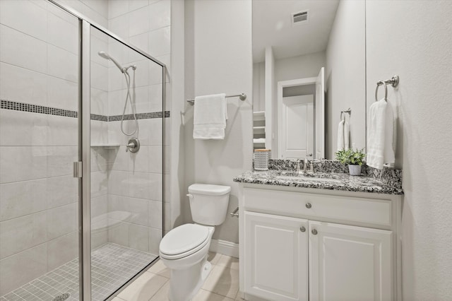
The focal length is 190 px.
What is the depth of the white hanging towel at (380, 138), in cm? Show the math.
Edges: (380, 99), (380, 169)
Real size ≈ 34.8 cm
Apparent size = 169 − 99 = 70 px
Depth = focal length × real size ÷ apparent size = 190 × 34.8 ÷ 70 = 94.5 cm
